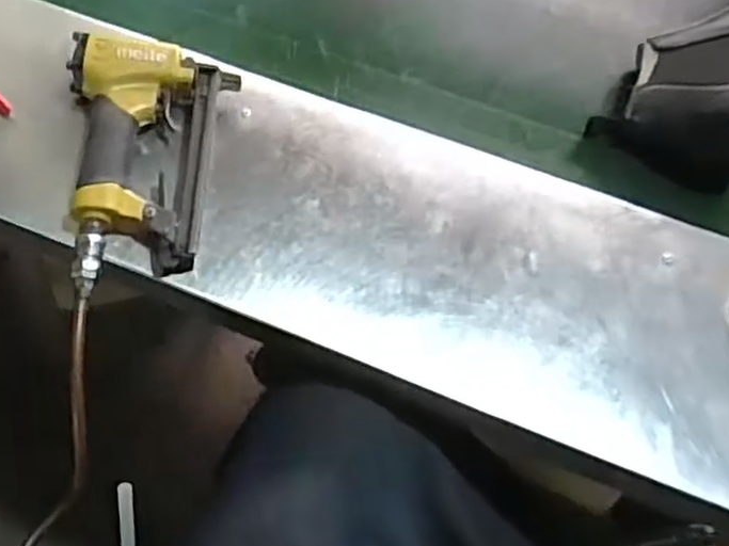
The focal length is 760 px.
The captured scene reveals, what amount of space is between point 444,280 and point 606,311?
0.411ft

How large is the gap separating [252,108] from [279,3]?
0.593 feet

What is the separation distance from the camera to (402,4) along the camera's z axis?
818 mm

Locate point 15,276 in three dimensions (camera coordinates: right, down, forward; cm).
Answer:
(-59.5, 0.6, 121.5)

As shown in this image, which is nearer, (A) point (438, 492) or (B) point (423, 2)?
(A) point (438, 492)

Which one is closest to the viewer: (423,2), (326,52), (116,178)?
(116,178)

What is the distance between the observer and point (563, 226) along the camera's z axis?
65.2cm

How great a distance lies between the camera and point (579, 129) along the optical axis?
0.740 metres

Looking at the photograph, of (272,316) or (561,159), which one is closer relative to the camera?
(272,316)

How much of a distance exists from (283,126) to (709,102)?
14.70 inches

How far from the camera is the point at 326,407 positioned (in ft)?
1.943

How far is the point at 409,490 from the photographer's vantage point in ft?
1.980

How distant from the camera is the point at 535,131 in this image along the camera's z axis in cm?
72.0

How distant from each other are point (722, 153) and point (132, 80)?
0.515m

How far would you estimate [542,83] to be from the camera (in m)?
0.768

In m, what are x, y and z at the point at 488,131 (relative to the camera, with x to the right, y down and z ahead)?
(0.107, -0.130, 0.717)

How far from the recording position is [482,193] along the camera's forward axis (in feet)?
2.151

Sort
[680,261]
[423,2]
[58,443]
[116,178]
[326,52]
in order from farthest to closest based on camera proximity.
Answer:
[58,443] → [423,2] → [326,52] → [680,261] → [116,178]

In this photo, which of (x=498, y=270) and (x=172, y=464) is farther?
(x=172, y=464)

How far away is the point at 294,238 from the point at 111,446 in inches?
31.29

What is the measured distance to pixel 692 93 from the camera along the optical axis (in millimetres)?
730

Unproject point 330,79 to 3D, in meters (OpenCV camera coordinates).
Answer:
(-0.036, -0.186, 0.724)

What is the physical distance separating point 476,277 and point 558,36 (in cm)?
33.1
